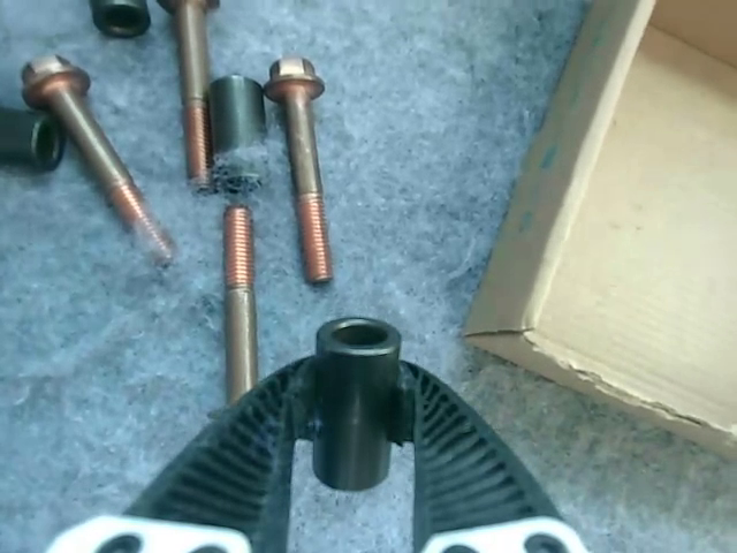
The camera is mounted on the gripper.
If I drew a straight line from the surface at (280, 30) to the surface at (281, 254), how long would it be (centimetres)?
8.3 cm

The surface at (399, 455) closer than 10 cm to the lens? True or false?
false

In three-dimensional space, how far apart are the surface at (516, 448) and the surface at (380, 247) (centimetres)?
8.4 cm

How much distance separates the camera from the surface at (521, 218) (centimetres)?
17.1 cm

